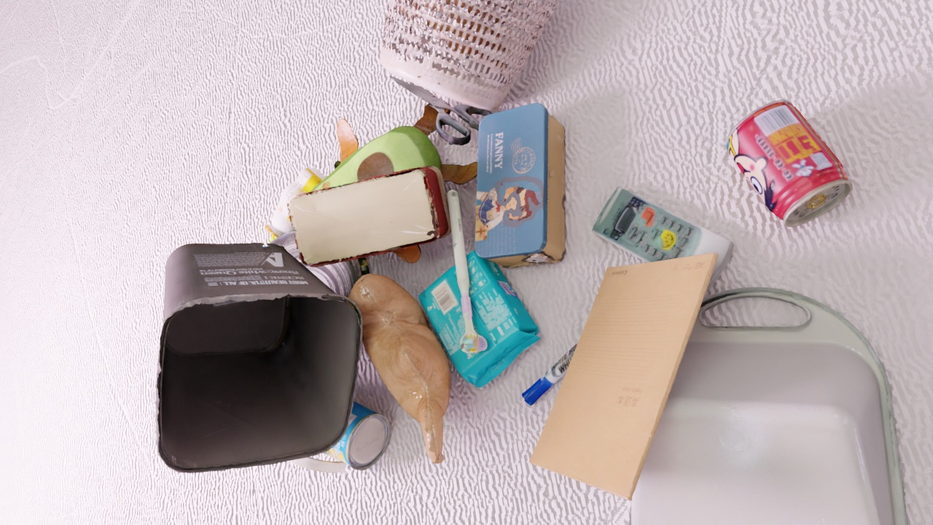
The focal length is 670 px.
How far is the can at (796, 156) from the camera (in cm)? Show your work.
Edge pixels: (751, 113), (827, 211)
True span across the line of sight ≈ 10.8 cm
Apparent span = √((827 − 751)² + (211 − 113)²) = 124 px
Depth = focal length × true span / apparent span = 670 × 10.8 / 124 = 58.4 cm
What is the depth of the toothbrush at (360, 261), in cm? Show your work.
Edge pixels: (345, 159), (365, 274)
True span across the line of sight ≈ 15.9 cm
Apparent span = √((365 − 345)² + (274 − 159)²) = 117 px
Depth = focal length × true span / apparent span = 670 × 15.9 / 117 = 91.1 cm
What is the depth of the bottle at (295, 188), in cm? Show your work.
Edge pixels: (312, 169), (271, 241)
True span across the line of sight ≈ 11.5 cm
Apparent span = √((312 − 271)² + (241 − 169)²) = 83 px
Depth = focal length × true span / apparent span = 670 × 11.5 / 83 = 92.8 cm
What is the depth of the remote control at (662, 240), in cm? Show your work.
Edge pixels: (602, 208), (724, 267)
True span across the line of sight ≈ 13.3 cm
Apparent span = √((724 − 602)² + (267 − 208)²) = 136 px
Depth = focal length × true span / apparent span = 670 × 13.3 / 136 = 65.5 cm
